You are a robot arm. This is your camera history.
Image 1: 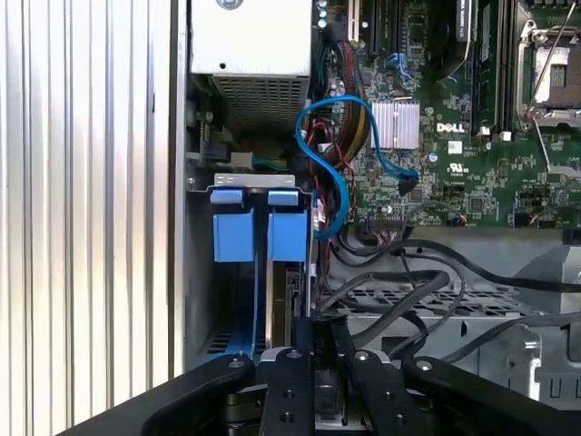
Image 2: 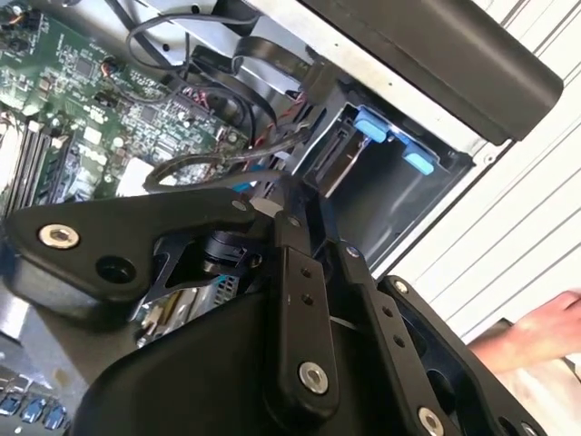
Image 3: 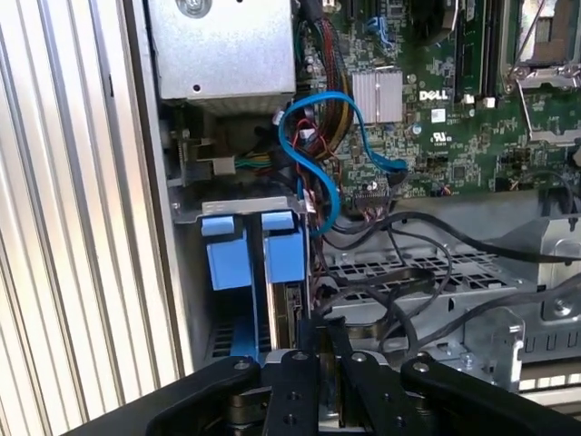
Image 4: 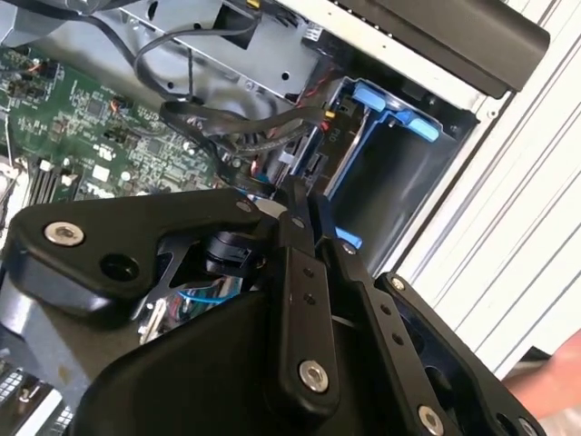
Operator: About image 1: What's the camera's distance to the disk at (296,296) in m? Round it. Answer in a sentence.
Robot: Its depth is about 0.20 meters.
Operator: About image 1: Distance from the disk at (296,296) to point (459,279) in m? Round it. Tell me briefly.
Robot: Approximately 0.22 meters.
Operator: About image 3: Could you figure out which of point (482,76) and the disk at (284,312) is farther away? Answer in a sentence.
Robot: I'd go with point (482,76).
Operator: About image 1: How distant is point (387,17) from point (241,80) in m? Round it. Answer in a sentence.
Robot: My estimate is 0.21 meters.
